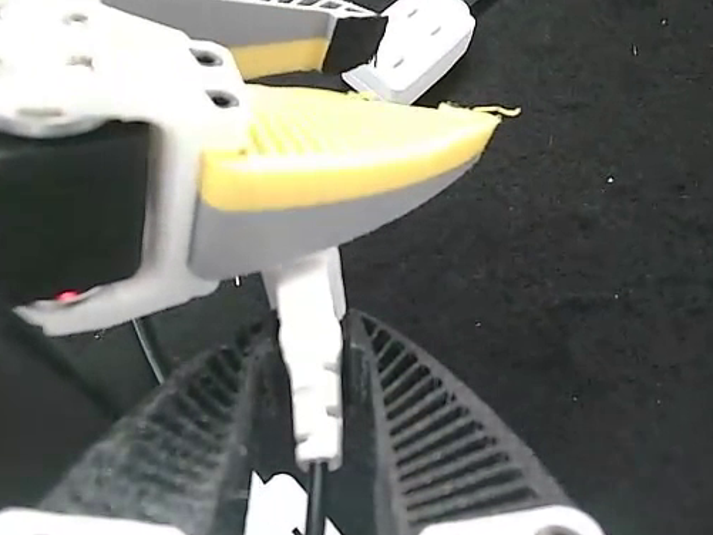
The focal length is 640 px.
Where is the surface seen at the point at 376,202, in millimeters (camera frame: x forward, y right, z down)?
(96, 3, -10)

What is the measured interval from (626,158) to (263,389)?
0.187 metres

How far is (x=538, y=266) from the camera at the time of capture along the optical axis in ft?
0.757

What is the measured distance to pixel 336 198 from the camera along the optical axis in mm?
91

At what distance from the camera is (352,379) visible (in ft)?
0.382

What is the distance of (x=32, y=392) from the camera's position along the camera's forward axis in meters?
0.210

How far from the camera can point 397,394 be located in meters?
0.103

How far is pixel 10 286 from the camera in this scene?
3.19 inches

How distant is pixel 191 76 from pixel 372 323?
5.8 cm

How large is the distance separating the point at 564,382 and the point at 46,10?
0.191 m

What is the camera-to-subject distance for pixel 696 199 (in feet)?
0.789

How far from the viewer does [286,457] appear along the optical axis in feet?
0.669

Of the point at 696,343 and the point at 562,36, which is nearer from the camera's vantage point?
the point at 696,343

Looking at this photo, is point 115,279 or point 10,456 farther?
point 10,456

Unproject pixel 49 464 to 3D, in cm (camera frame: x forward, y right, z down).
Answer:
(20.4, -9.5, 6.1)

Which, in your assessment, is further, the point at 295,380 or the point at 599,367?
the point at 599,367

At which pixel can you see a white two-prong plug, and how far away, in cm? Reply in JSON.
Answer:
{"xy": [312, 369], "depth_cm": 11.2}

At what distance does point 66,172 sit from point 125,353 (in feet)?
0.505
